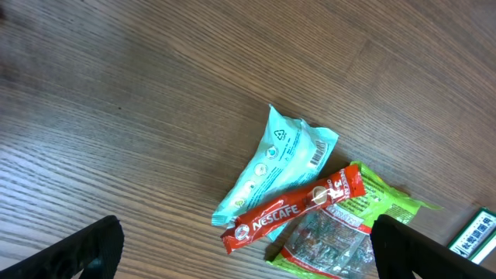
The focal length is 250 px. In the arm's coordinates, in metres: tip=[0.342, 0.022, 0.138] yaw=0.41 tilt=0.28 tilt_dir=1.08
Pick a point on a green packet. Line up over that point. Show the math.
Green packet: pixel (326, 252)
Spot straight below the gripper: (211, 131)
Gap right in the picture ≈ 0.126 m
Gap up in the picture ≈ -0.145 m
Picture right, in the arm's axes = (cos(yaw), sin(yaw)) = (cos(0.41), sin(0.41)) = (0.917, 0.399)
Picture up, in the arm's axes = (-sin(yaw), cos(yaw)) = (-0.399, 0.917)
Move = gap right × picture right + gap up × picture up = 0.126 × (0.917, 0.399) + (-0.145) × (-0.399, 0.917) = (0.173, -0.083) m
Target = tip + move = (0.342, 0.022) + (0.173, -0.083) = (0.515, -0.061) m
Length of the move = √(0.173² + (-0.083)²) = 0.192 m
Lined up before the move (within 0.02 m)? 0.192 ≥ 0.02, so no
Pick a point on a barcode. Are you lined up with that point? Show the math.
Barcode: pixel (321, 150)
Spot straight below the gripper: (211, 131)
Gap right in the picture ≈ 0.102 m
Gap up in the picture ≈ -0.017 m
Picture right, in the arm's axes = (cos(yaw), sin(yaw)) = (cos(0.41), sin(0.41)) = (0.917, 0.399)
Picture up, in the arm's axes = (-sin(yaw), cos(yaw)) = (-0.399, 0.917)
Move = gap right × picture right + gap up × picture up = 0.102 × (0.917, 0.399) + (-0.017) × (-0.399, 0.917) = (0.100, 0.025) m
Target = tip + move = (0.342, 0.022) + (0.100, 0.025) = (0.442, 0.047) m
Length of the move = √(0.100² + 0.025²) = 0.103 m
Lined up (within 0.02 m)? 0.103 ≥ 0.02, so no
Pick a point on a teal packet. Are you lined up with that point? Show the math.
Teal packet: pixel (297, 146)
Spot straight below the gripper: (211, 131)
Gap right in the picture ≈ 0.073 m
Gap up in the picture ≈ -0.009 m
Picture right, in the arm's axes = (cos(yaw), sin(yaw)) = (cos(0.41), sin(0.41)) = (0.917, 0.399)
Picture up, in the arm's axes = (-sin(yaw), cos(yaw)) = (-0.399, 0.917)
Move = gap right × picture right + gap up × picture up = 0.073 × (0.917, 0.399) + (-0.009) × (-0.399, 0.917) = (0.071, 0.021) m
Target = tip + move = (0.342, 0.022) + (0.071, 0.021) = (0.413, 0.043) m
Length of the move = √(0.071² + 0.021²) = 0.074 m
Lined up (within 0.02 m)? 0.074 ≥ 0.02, so no
